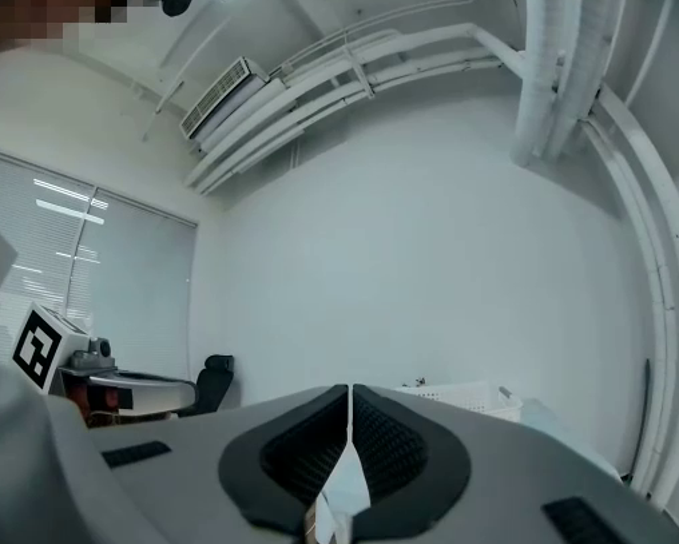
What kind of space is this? It's an indoor room with plain pale walls and exposed white pipes near the ceiling.
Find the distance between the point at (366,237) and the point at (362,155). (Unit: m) Just about 0.66 m.
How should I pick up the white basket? Grip it firmly by its rim and keep it level so that nothing inside tips out.
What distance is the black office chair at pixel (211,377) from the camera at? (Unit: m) About 1.48 m.
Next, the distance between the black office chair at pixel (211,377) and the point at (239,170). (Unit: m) 1.95 m
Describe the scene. A wide, curved view looks past a grey and black gripper towards a large blank wall, with white pipes running overhead and down the right side. On the left are windows with blinds, a cube with a black-and-white square marker, and a dark chair. A white perforated basket sits low down, right of centre.
